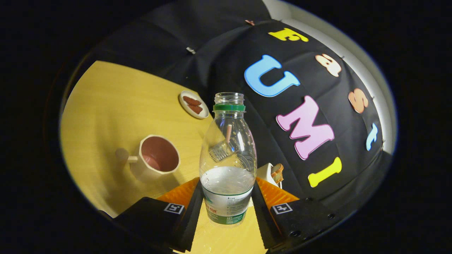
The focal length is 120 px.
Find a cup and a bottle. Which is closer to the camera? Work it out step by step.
Cup: at (153, 169), depth ~ 13.2 cm
Bottle: at (228, 159), depth ~ 10.0 cm
Compare the depths: 10.0 < 13.2
Closer: bottle
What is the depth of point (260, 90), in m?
0.671
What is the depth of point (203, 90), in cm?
87.4
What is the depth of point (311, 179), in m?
0.565
